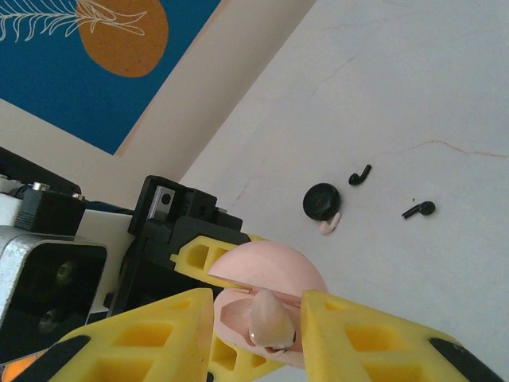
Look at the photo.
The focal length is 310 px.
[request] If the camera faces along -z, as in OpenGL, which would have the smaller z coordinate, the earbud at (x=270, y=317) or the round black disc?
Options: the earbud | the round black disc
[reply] the round black disc
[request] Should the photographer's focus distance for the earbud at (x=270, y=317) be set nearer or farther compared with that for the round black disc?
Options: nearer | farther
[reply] nearer
